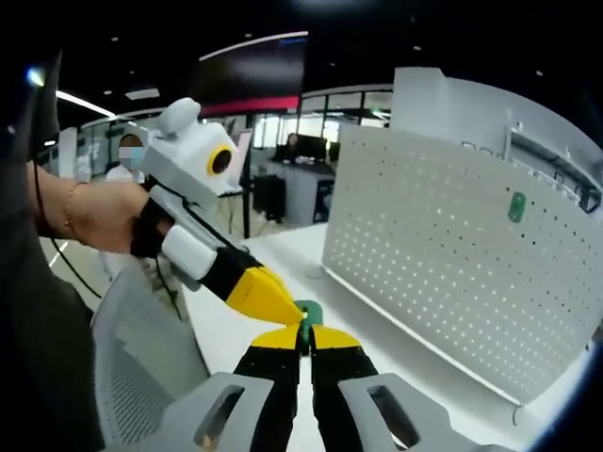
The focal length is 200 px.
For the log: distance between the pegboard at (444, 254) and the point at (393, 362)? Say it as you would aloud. twenty-one centimetres
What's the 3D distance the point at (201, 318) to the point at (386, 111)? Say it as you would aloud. three hundred eighty-seven centimetres
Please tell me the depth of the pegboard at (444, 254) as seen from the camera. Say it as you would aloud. twenty-eight centimetres
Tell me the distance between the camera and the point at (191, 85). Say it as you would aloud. sixty-four centimetres
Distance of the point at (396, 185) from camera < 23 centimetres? no
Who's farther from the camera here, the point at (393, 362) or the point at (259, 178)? the point at (259, 178)
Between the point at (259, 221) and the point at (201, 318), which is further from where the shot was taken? the point at (259, 221)
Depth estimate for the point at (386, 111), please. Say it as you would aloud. two hundred ninety centimetres
